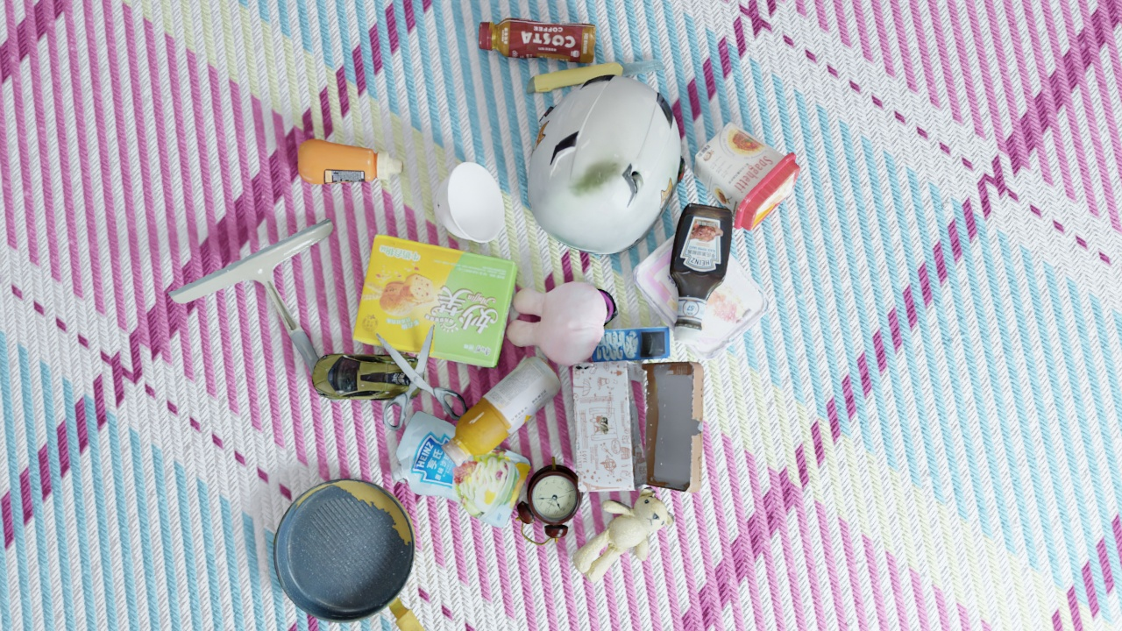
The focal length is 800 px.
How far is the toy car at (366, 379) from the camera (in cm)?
115.6
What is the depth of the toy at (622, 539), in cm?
113.6
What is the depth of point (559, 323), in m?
1.127
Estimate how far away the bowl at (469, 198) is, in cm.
117.5
